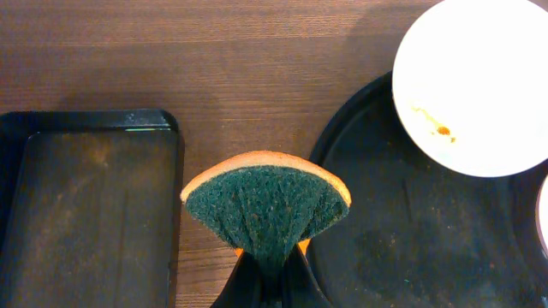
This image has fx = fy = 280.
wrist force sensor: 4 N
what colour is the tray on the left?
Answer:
Black
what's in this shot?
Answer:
A dark gripper is pinching a green and orange sponge above a wooden surface, with a black tray on the left and a stained white plate on the right.
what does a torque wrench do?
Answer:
It tightens a fastener to a set torque so it isn't too loose or too tight.
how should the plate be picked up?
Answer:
Grip it gently by the rim and keep it level, away from the smear.
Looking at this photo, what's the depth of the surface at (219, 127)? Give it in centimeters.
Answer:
31.0 cm
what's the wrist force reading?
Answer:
4 N
